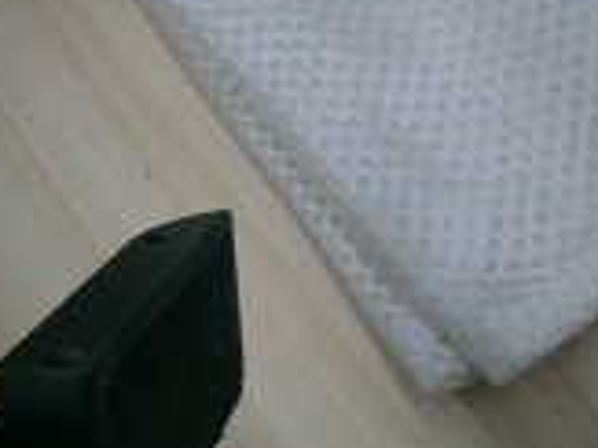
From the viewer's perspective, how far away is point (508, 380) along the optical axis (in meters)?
0.142

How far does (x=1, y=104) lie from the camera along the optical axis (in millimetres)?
187

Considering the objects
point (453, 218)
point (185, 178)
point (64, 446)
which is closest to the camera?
point (64, 446)

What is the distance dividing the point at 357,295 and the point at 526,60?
57 mm

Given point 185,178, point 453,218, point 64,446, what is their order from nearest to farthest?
1. point 64,446
2. point 453,218
3. point 185,178

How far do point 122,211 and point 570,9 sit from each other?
0.329 feet

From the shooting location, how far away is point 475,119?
153mm

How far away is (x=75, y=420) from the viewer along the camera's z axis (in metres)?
0.069

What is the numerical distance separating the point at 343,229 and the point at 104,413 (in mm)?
92

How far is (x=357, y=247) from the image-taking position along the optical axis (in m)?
0.156

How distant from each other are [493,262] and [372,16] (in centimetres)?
5.7

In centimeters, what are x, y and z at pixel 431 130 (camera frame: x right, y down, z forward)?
(2.6, -1.8, 15.5)

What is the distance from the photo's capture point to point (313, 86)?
0.536 feet

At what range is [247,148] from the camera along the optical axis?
16.8 centimetres

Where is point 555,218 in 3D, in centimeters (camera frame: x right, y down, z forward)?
(4.9, -0.1, 14.5)

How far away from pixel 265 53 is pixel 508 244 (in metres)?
0.064

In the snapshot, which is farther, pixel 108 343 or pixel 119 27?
pixel 119 27

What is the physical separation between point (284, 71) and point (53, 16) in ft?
0.185

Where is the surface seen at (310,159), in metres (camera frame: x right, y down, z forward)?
(0.003, -0.013, 0.161)

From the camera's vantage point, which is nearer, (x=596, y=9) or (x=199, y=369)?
(x=199, y=369)

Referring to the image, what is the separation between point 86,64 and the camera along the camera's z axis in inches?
7.21

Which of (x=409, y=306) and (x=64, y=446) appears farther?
(x=409, y=306)

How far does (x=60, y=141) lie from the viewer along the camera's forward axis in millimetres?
181
